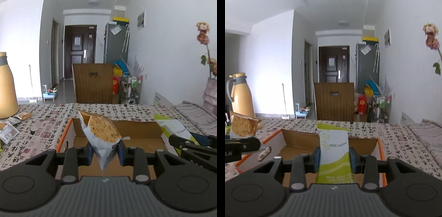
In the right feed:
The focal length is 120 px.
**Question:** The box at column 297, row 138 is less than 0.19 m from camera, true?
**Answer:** no

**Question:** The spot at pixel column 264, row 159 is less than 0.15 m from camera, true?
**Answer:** no

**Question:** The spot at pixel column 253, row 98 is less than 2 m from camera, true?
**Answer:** no

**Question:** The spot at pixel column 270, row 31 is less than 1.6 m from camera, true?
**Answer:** no

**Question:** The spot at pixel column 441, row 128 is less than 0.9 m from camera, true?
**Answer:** yes

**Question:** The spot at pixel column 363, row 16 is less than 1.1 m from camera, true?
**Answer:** no

